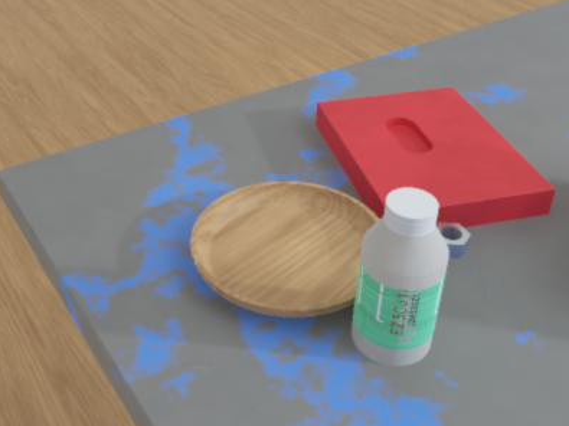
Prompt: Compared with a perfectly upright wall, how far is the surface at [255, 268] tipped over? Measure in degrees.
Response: approximately 90°

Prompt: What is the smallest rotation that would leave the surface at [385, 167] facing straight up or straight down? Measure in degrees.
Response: approximately 0°

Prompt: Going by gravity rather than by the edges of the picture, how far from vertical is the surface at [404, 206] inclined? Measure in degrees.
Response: approximately 89°

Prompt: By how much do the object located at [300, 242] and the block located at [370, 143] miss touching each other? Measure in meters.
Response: approximately 0.007m

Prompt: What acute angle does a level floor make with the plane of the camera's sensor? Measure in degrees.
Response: approximately 52°

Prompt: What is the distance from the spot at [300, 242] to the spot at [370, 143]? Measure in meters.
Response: approximately 0.130m

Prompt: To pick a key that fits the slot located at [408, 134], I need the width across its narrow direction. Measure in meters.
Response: approximately 0.029m

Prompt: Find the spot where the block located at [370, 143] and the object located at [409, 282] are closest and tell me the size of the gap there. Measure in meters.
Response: approximately 0.073m

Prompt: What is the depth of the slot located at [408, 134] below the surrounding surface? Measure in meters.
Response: approximately 0.008m

